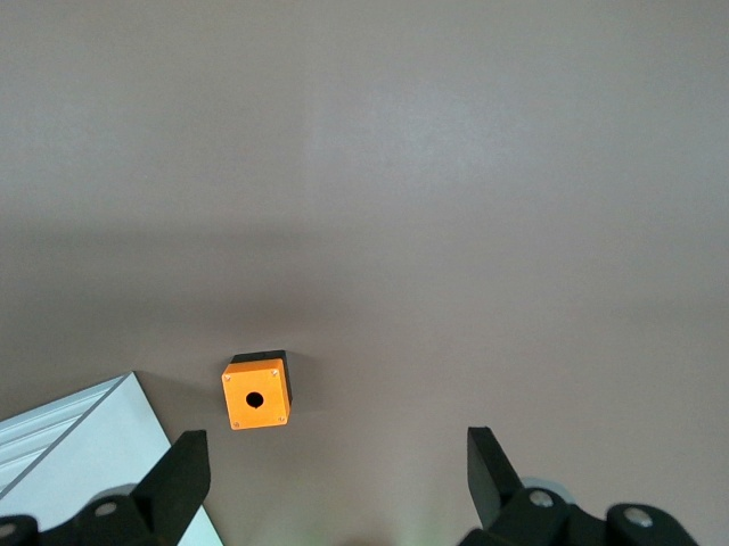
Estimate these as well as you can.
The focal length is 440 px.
What is the depth value of the spot at (163, 311)? 58.7 centimeters
What's the camera's distance to the spot at (497, 295)? 60.0 centimeters
What's the depth of the spot at (411, 133) in this frame? 55.1 centimeters
